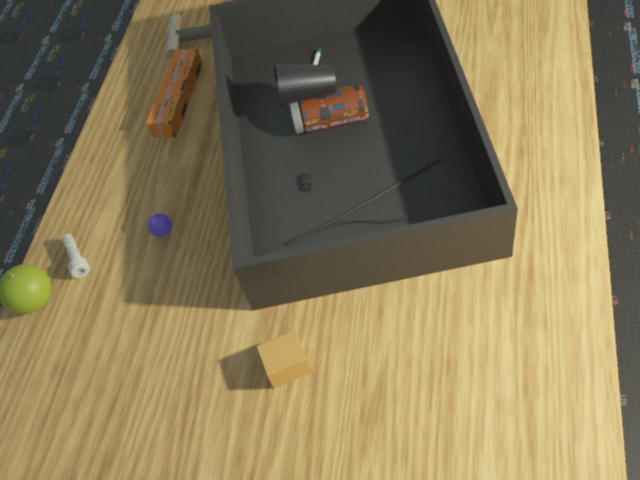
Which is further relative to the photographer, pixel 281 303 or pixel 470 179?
pixel 470 179

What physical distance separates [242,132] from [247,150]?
0.047 m

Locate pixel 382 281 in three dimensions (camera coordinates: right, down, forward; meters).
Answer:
(0.094, 0.062, 1.086)

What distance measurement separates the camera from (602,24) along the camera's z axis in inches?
102.54

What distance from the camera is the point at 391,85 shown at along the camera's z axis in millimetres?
1327

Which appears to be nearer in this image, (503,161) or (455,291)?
(455,291)

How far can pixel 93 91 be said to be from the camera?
111.08 inches

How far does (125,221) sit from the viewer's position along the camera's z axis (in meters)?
1.240

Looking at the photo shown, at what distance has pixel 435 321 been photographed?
104.2cm

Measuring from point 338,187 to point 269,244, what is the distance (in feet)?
0.504

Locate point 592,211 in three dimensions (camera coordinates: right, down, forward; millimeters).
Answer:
(418, -44, 1108)

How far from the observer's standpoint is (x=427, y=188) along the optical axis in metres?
1.178

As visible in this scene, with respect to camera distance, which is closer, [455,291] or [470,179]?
[455,291]

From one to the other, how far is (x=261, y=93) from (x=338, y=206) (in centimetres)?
32.0

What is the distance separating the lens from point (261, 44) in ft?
4.688

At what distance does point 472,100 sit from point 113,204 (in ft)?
2.082

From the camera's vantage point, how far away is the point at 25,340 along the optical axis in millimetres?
1131
